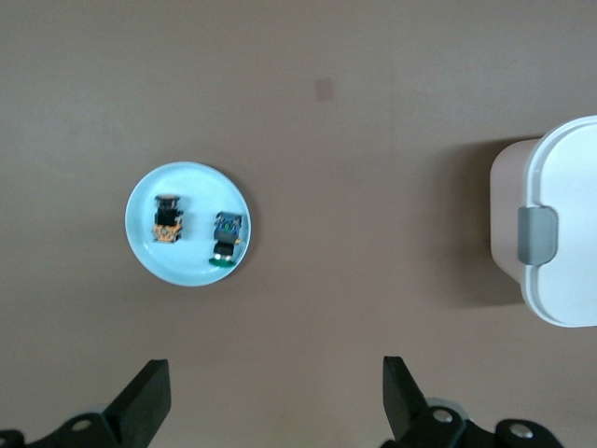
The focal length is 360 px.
The z-distance from the camera to the plate is twenty-one inches.
From the image, the width of the plate is estimated at seven inches.
